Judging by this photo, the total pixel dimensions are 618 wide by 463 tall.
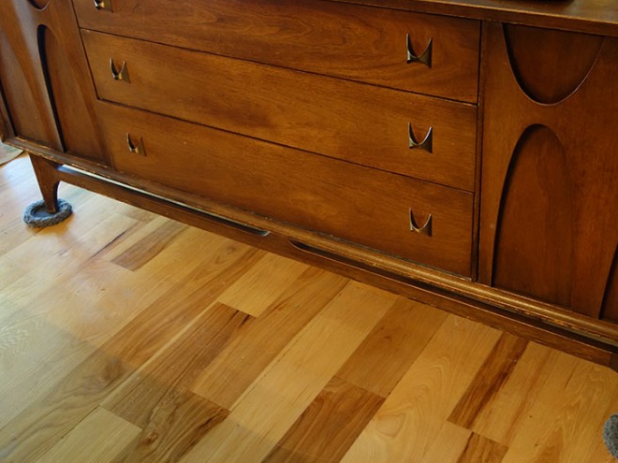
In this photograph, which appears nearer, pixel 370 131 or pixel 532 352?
pixel 370 131

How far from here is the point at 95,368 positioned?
1645mm

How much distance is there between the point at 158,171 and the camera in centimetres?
174

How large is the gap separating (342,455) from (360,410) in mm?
110

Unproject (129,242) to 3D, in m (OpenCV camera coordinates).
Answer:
(-0.48, 0.03, 2.03)

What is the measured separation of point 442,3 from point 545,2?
0.14 metres

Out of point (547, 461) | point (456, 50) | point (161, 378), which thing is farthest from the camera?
point (161, 378)

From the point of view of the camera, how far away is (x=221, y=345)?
1.68m

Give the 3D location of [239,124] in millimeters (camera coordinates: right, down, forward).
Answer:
(-138, -212, 1496)

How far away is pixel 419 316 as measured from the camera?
1696 mm

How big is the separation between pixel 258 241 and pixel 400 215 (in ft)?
1.35

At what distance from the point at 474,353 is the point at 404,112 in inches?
23.7

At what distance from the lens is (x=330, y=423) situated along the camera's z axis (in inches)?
58.1

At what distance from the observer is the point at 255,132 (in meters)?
1.48

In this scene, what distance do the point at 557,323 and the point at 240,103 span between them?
0.72 metres

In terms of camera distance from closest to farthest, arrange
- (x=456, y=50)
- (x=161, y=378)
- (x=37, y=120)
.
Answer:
(x=456, y=50)
(x=161, y=378)
(x=37, y=120)

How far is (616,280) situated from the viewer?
121 cm

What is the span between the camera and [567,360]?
61.1 inches

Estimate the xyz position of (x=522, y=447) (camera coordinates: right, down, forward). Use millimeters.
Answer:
(393, 397, 1393)

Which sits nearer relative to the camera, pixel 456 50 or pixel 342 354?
pixel 456 50

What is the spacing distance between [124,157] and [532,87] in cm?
102

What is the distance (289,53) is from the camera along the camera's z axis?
132 cm

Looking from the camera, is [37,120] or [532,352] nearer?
[532,352]
